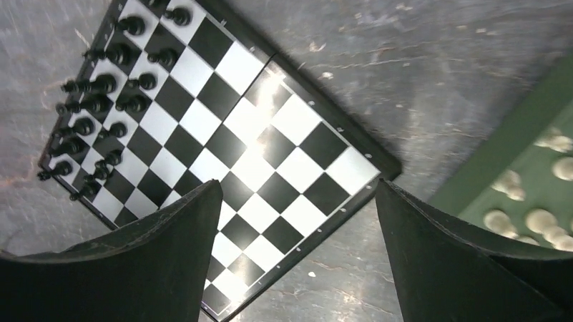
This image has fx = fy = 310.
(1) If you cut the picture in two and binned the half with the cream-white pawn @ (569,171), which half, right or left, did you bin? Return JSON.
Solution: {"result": "right"}
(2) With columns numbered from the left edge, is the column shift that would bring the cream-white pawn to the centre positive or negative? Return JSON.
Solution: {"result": "negative"}
